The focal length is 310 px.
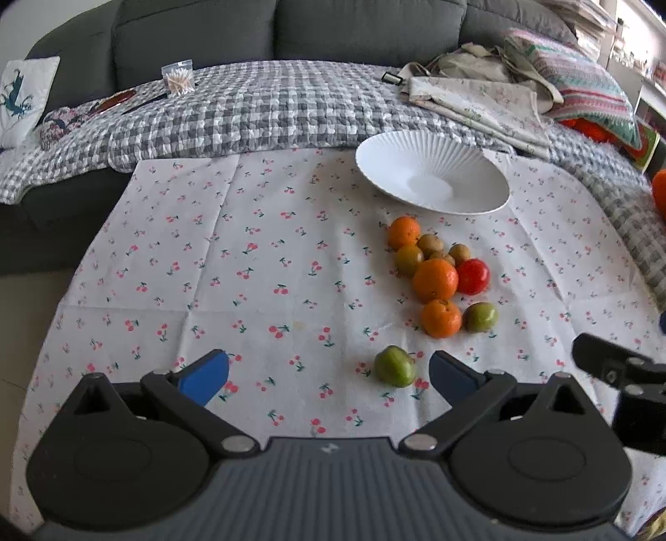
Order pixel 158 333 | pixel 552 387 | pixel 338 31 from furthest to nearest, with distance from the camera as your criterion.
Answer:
pixel 338 31
pixel 158 333
pixel 552 387

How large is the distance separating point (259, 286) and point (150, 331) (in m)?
0.116

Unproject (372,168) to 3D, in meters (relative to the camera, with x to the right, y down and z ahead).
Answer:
(0.057, -0.145, 0.384)

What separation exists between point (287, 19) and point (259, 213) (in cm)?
78.4

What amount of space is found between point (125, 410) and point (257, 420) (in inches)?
6.58

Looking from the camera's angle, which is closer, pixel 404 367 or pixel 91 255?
pixel 404 367

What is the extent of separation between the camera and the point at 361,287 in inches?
11.51

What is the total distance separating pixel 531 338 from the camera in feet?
0.830

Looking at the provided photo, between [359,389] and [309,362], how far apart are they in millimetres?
47

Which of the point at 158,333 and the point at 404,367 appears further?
the point at 158,333

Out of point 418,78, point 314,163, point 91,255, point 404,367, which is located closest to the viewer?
point 404,367

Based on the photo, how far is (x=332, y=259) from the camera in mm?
315

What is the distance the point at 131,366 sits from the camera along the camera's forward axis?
23.3 centimetres

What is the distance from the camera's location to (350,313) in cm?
27.3

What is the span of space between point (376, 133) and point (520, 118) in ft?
1.165

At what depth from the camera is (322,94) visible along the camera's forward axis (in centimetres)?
48.0

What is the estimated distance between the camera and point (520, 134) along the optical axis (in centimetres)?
46.4

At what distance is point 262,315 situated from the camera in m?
0.274

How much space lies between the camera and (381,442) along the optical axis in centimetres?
6.1

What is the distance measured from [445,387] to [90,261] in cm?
41.1

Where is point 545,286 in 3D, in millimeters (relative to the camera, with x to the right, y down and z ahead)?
(250, 9, 294)

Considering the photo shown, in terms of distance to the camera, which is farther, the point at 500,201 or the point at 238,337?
the point at 500,201

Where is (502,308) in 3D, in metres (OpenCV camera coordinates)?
(0.174, 0.030, 0.276)
